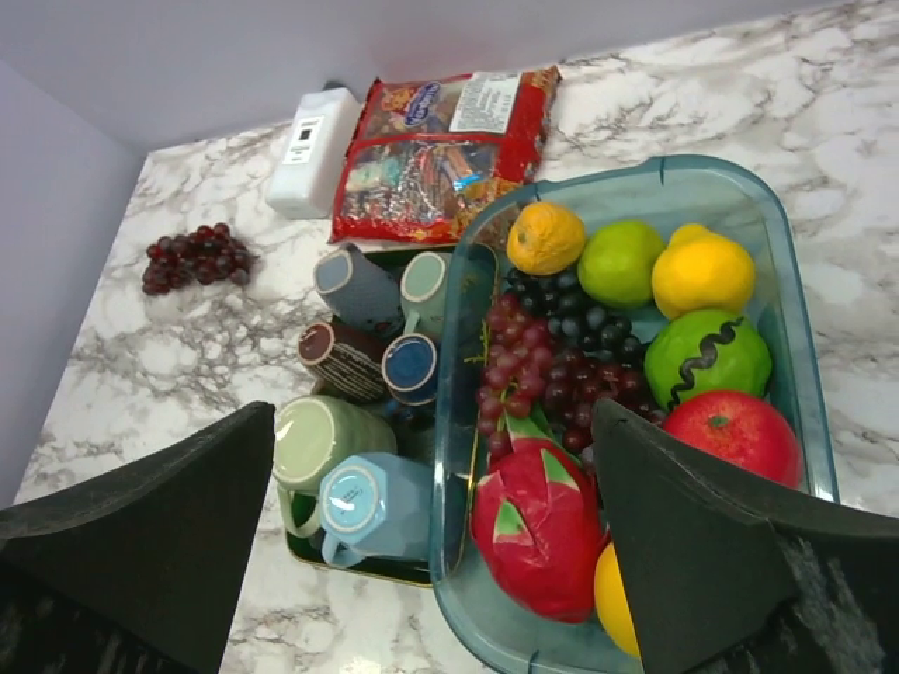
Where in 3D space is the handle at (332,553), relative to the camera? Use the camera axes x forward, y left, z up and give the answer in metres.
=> (0.436, 0.096, -0.170)
